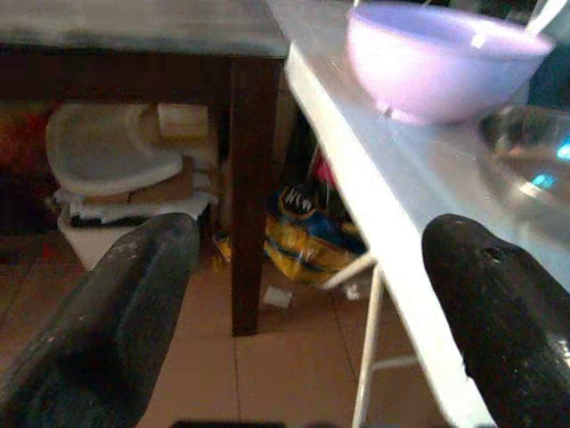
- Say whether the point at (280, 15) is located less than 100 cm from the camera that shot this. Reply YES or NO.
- YES.
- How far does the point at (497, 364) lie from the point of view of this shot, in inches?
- 2.7 in.
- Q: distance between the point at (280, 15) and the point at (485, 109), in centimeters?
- 37.8 cm.
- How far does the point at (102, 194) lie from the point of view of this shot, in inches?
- 32.7 in.
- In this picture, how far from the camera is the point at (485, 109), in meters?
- 0.251 m.
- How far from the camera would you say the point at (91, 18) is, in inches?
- 16.8 in.
